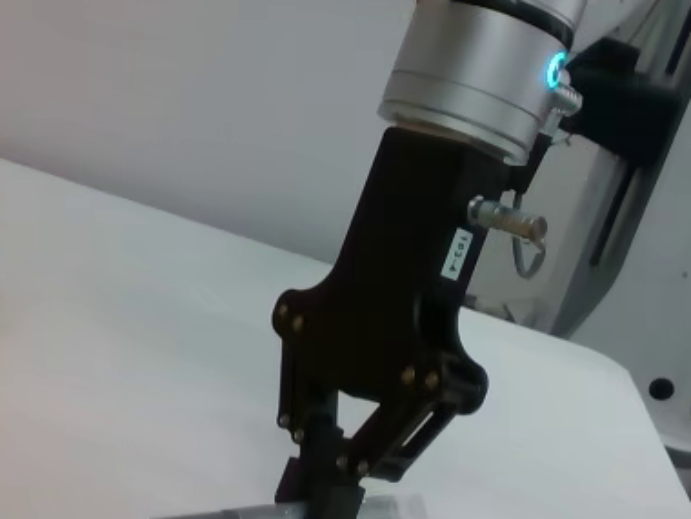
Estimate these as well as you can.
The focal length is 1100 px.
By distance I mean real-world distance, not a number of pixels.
The spot at pixel (222, 175) lies at a distance from the spot at pixel (402, 164) of about 0.430 m.
The spot at pixel (402, 164) lies at roughly 0.379 m from the camera.
Between the spot at pixel (135, 487) and the spot at pixel (617, 348), the nearer to the camera turns out to be the spot at pixel (135, 487).
The distance of the spot at pixel (573, 465) from the spot at pixel (533, 19) is about 0.286 m.
The depth gap between the spot at pixel (533, 19) and the farther spot at pixel (251, 275) is 0.331 m.
In camera coordinates, the spot at pixel (222, 175) has a depth of 0.794 m.
In camera coordinates, the spot at pixel (573, 465) has a depth of 0.579 m.
